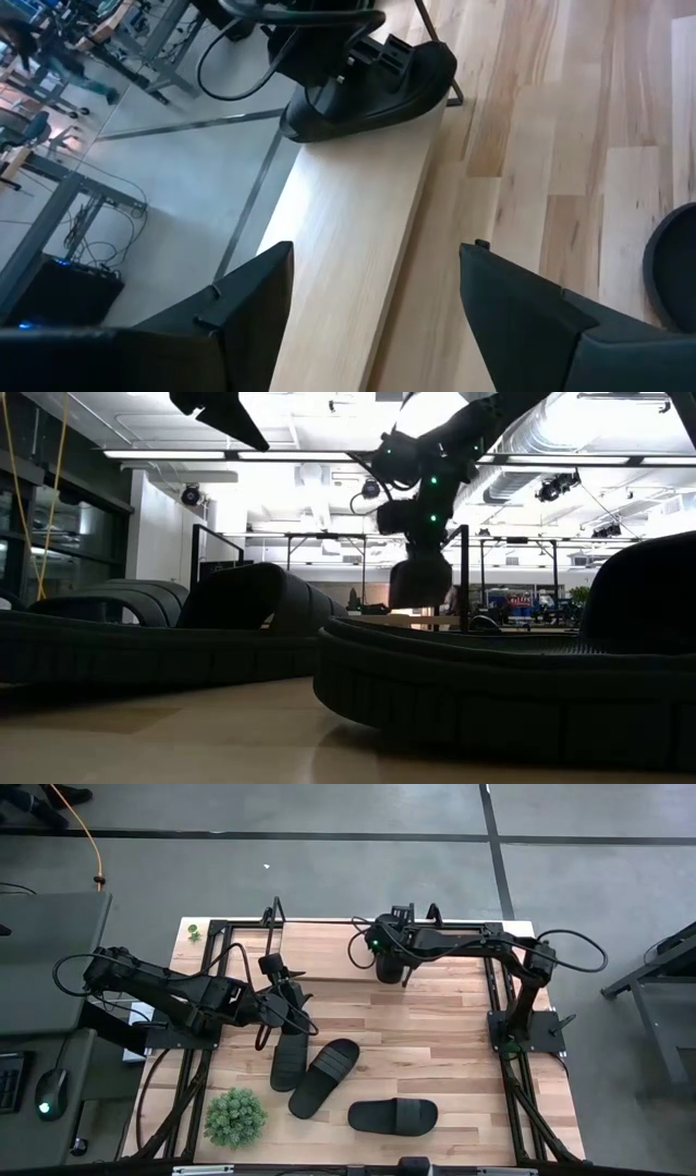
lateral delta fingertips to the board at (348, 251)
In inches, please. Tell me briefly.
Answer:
Roughly 0.5 inches to the left for the board at (348, 251).
